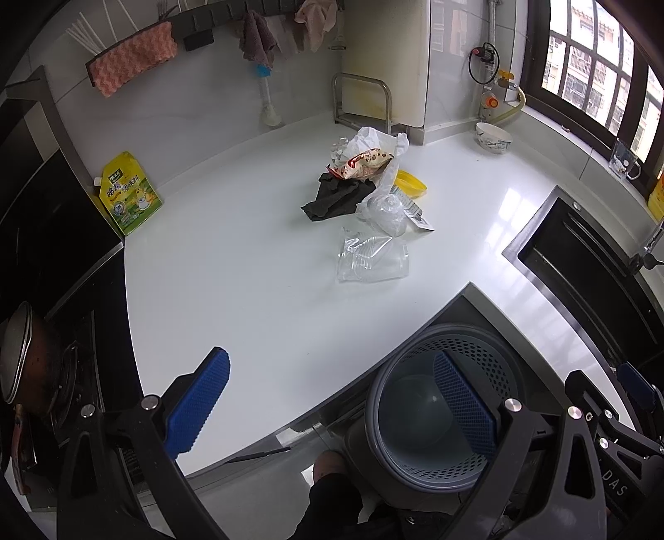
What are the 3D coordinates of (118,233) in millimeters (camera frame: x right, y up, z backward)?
(-506, 108, -437)

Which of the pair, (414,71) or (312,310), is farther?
(414,71)

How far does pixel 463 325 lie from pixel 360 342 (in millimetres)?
182

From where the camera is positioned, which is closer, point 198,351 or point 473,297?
point 198,351

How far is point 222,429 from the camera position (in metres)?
0.243

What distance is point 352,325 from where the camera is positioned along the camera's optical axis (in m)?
0.311

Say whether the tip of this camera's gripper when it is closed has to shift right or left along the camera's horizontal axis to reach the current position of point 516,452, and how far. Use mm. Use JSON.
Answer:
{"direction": "right", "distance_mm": 52}

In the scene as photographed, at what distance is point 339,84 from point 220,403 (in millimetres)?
765

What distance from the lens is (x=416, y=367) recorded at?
19.59 inches

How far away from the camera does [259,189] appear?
48.9cm

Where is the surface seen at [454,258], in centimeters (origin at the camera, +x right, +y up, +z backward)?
(18.6, 3.2, -35.7)

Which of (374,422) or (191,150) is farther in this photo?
(191,150)

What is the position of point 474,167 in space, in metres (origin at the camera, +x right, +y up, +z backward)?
(0.341, 0.269, -0.502)

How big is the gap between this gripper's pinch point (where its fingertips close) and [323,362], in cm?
16.9

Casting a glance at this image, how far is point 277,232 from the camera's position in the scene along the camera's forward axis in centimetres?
41.0

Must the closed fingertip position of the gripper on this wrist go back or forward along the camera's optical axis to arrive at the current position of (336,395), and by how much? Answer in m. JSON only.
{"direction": "forward", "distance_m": 0.138}

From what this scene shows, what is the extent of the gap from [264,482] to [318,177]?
1120 millimetres

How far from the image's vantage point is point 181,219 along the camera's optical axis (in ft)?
1.517

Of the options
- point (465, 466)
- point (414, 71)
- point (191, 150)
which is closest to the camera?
point (465, 466)

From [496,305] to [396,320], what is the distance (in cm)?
15.3

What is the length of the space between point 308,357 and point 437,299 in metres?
0.184

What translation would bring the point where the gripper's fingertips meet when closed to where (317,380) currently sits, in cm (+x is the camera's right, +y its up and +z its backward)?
(-1.7, -8.1, -14.5)

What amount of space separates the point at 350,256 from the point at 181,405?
1.041 feet

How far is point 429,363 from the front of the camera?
1.588ft

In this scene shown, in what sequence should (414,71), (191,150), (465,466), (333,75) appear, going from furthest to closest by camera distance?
(333,75), (191,150), (414,71), (465,466)

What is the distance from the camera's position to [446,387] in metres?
0.096

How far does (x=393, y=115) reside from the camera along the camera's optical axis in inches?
19.16
